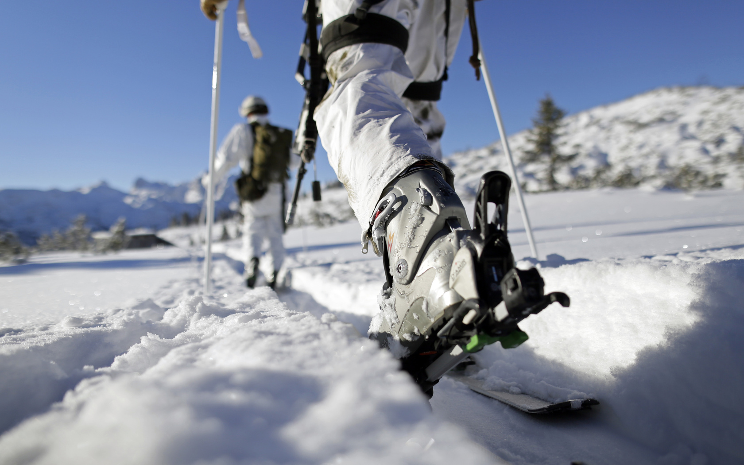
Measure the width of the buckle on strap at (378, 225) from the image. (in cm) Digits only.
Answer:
2.7
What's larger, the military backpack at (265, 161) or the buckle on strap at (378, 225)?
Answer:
military backpack
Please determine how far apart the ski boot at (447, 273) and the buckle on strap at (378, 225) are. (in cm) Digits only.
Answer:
17.2
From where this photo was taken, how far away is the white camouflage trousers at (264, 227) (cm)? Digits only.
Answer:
263.6
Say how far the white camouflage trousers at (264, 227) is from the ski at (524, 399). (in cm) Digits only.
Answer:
219.0
